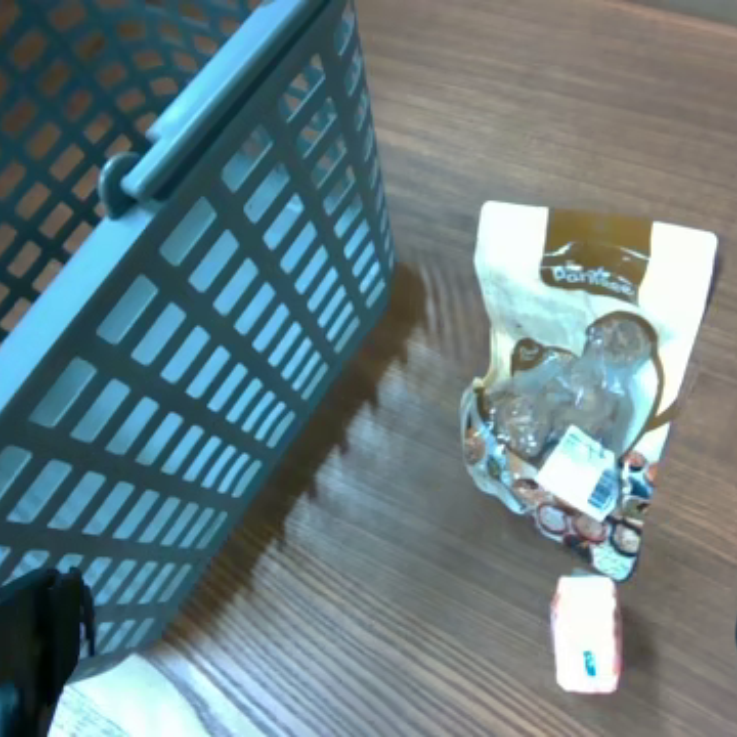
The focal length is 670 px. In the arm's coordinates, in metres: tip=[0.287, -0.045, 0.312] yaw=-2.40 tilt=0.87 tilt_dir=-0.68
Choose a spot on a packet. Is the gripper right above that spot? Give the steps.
Packet: pixel (596, 279)
Going straight down, the gripper lands at: (501, 640)
Gap right in the image ≈ 0.072 m
Gap up in the image ≈ 0.212 m
Image right, in the arm's axes = (cos(yaw), sin(yaw)) = (cos(-2.40), sin(-2.40)) = (-0.737, -0.675)
Image up, in the arm's axes = (-sin(yaw), cos(yaw)) = (0.675, -0.737)
Move = gap right · image right + gap up · image up = 0.072 · (-0.737, -0.675) + 0.212 · (0.675, -0.737) = (0.090, -0.205) m
Target = tip + move = (0.287, -0.045) + (0.090, -0.205) = (0.377, -0.250) m
Length of the move = √(0.090² + (-0.205)²) = 0.224 m
Lined up (within 0.02 m)? 0.224 ≥ 0.02, so no
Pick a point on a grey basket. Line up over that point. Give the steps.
Grey basket: pixel (132, 410)
Going straight down, the gripper lands at: (501, 640)
Gap right in the image ≈ -0.134 m
Gap up in the image ≈ 0.082 m
Image right, in the arm's axes = (cos(yaw), sin(yaw)) = (cos(-2.40), sin(-2.40)) = (-0.737, -0.675)
Image up, in the arm's axes = (-sin(yaw), cos(yaw)) = (0.675, -0.737)
Move = gap right · image right + gap up · image up = -0.134 · (-0.737, -0.675) + 0.082 · (0.675, -0.737) = (0.154, 0.030) m
Target = tip + move = (0.287, -0.045) + (0.154, 0.030) = (0.441, -0.015) m
Length of the move = √(0.154² + 0.030²) = 0.157 m
Lined up already (within 0.02 m)? 0.157 ≥ 0.02, so no
